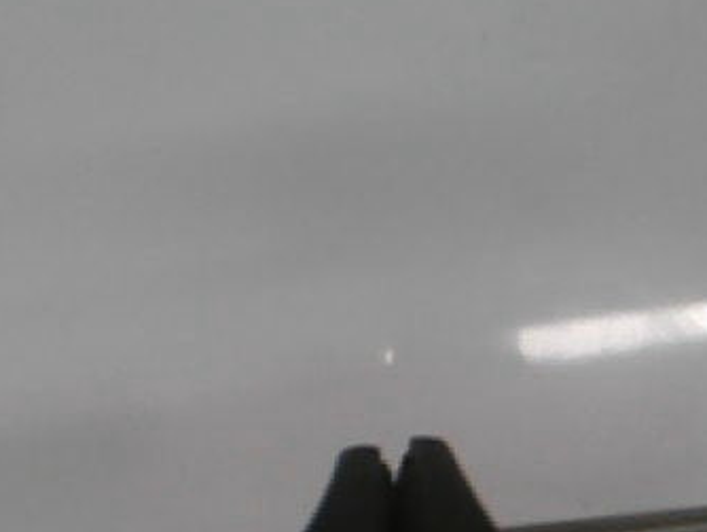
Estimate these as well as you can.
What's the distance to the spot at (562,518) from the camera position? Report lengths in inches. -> Looks like 8.9 in.
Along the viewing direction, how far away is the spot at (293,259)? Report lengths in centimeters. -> It's roughly 23.3 cm from the lens.
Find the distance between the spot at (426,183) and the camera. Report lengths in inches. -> Close to 9.0 in.
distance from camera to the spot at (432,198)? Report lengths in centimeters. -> About 23.0 cm from the camera.
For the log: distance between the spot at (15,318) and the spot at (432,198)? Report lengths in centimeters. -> Roughly 9.8 cm in a straight line.
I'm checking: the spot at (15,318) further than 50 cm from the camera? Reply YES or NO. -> NO
